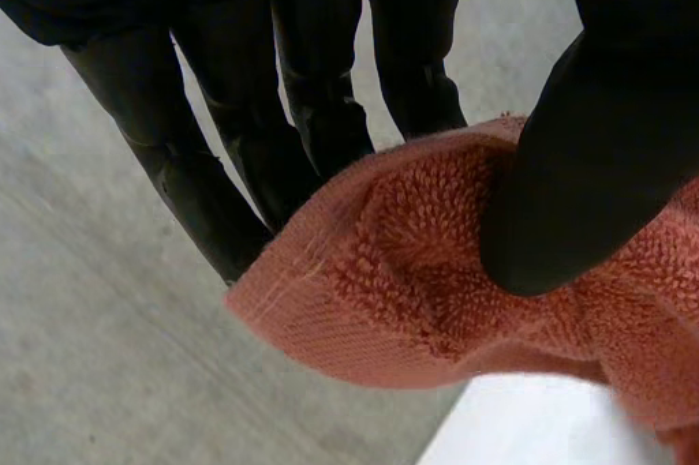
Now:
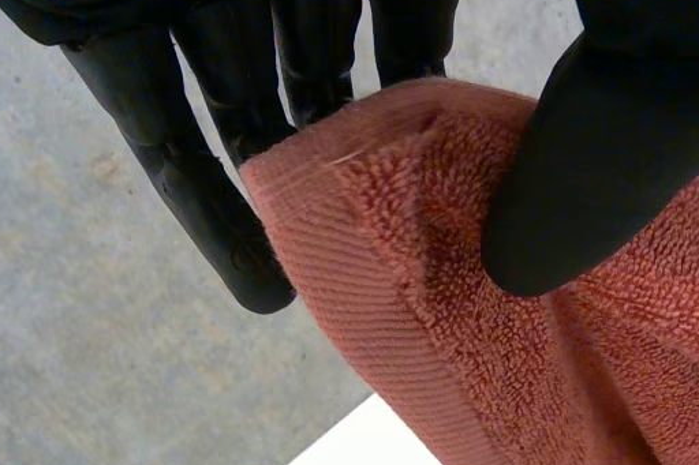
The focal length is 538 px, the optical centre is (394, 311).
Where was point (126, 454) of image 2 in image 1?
out of view
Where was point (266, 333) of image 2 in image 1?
out of view
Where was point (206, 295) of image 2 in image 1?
out of view
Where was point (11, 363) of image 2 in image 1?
out of view
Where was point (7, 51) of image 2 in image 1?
out of view
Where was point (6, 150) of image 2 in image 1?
out of view
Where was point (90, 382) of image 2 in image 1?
out of view
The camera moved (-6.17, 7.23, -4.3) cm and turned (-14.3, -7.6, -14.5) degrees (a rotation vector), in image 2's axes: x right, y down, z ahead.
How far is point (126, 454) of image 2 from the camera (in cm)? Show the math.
Same point in image 1: out of view, so can't triangulate
Estimated depth ~ 62.9 cm
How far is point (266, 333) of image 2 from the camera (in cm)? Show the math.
Same point in image 1: out of view, so can't triangulate
Estimated depth ~ 66.5 cm
